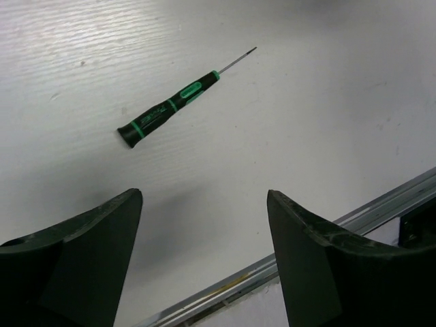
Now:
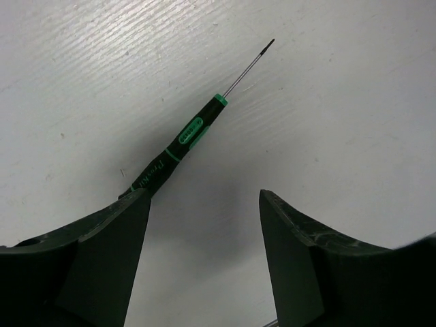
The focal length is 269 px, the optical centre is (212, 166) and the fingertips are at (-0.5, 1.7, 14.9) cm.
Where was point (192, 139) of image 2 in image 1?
[190, 97]
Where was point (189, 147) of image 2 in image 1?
[185, 103]
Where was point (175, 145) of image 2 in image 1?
[176, 97]
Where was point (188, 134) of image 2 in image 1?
[188, 91]
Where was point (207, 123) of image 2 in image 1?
[203, 88]
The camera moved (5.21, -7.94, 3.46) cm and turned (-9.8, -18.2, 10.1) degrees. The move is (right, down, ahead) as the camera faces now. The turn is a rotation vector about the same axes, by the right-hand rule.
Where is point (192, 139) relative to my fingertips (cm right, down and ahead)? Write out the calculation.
Match in image 1: (190, 97)
Lens distortion: small
Corrected for the turn = (190, 97) rotated by (9.8, 18.2, -10.1) degrees = (260, 41)
Parallax in y = 41 − 139 = -98 px
Pixels from centre = 41 − 166 = -125 px
Depth = (focal length × move down − pixels from centre × move ahead) / parallax = (269 × (-7.94) − (-125) × 3.46) / (-98) = (-2135.86 − (-432.5)) / (-98) = -1703.36 / (-98) = 17.4 cm
Right of the camera = (x − centre x) × depth / focal length = (192 − 212) × 17.4 / 269 = -1.3 cm
Down from the camera = (y − centre y) × depth / focal length = (139 − 166) × 17.4 / 269 = -1.7 cm
From the fingertips = (right, down, depth) − fingertips = (-1.3, -1.7, 17.4) − (-0.5, 1.7, 14.9) = (-0.8, -3.4, 2.5) cm
Is that point where the fingertips would close? no
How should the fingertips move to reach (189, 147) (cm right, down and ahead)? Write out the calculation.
Match in image 1: (185, 103)
Lens distortion: small
Corrected for the turn = (185, 103) rotated by (9.8, 18.2, -10.1) degrees = (256, 49)
Parallax in y = 49 − 147 = -98 px
Pixels from centre = 49 − 166 = -117 px
Depth = (focal length × move down − pixels from centre × move ahead) / parallax = (269 × (-7.94) − (-117) × 3.46) / (-98) = (-2135.86 − (-404.82)) / (-98) = -1731.04 / (-98) = 17.7 cm
Right of the camera = (x − centre x) × depth / focal length = (189 − 212) × 17.7 / 269 = -1.5 cm
Down from the camera = (y − centre y) × depth / focal length = (147 − 166) × 17.7 / 269 = -1.3 cm
From the fingertips = (right, down, depth) − fingertips = (-1.5, -1.3, 17.7) − (-0.5, 1.7, 14.9) = (-1.0, -3.0, 2.8) cm
Is that point where the fingertips would close? no
